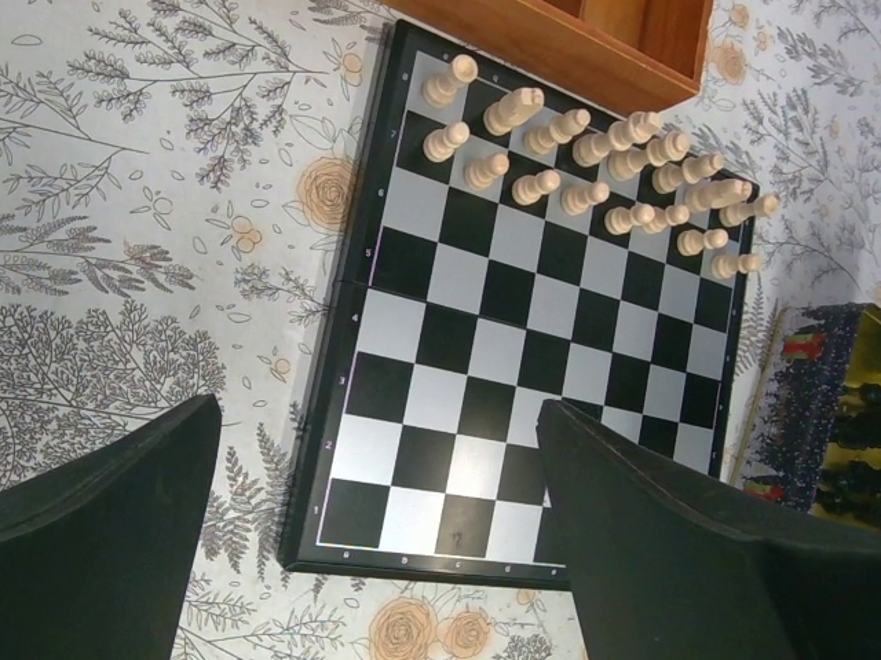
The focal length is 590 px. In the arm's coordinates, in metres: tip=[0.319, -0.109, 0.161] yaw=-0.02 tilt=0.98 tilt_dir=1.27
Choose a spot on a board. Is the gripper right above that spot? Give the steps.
Board: at (505, 308)
Spot straight below the gripper: (263, 387)
Offset right in the image ≈ 0.128 m
Offset up in the image ≈ 0.044 m
Image right, in the arm's axes = (cos(yaw), sin(yaw)) = (cos(-0.02), sin(-0.02)) = (1.000, -0.020)
Image up, in the arm's axes = (-sin(yaw), cos(yaw)) = (0.020, 1.000)
Move = offset right × image right + offset up × image up = 0.128 × (1.000, -0.020) + 0.044 × (0.020, 1.000) = (0.129, 0.041) m
Goal = tip + move = (0.319, -0.109) + (0.129, 0.041) = (0.448, -0.068) m
Length of the move = √(0.129² + 0.041²) = 0.135 m
Lined up (within 0.02 m)? 0.135 ≥ 0.02, so no
